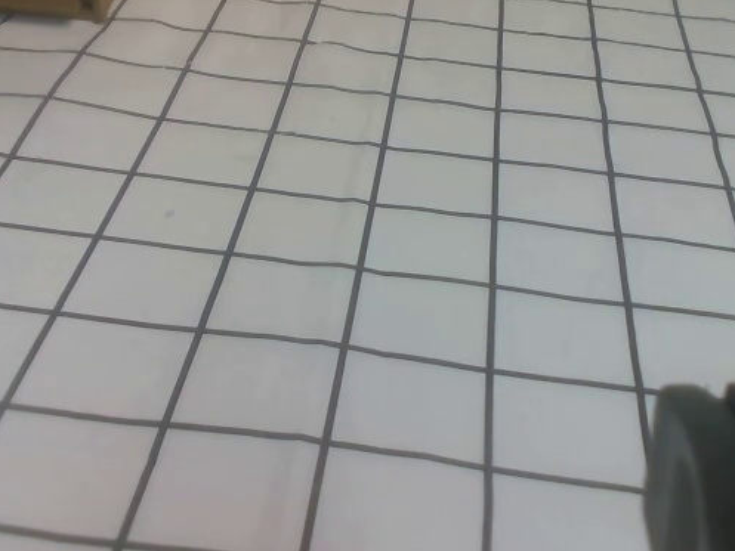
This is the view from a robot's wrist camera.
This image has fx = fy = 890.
Query: Quick sanity check: the spot at (6,248) more than 80 cm out from the camera? Answer yes or no.
Result: no
Query: How far off is the spot at (0,21) from whoever took this picture? Give it in cm.
Result: Roughly 43.3 cm from the viewpoint.
Query: Which has the larger depth value, the spot at (638,321) or the spot at (386,179)?
Result: The more distant is the spot at (386,179).
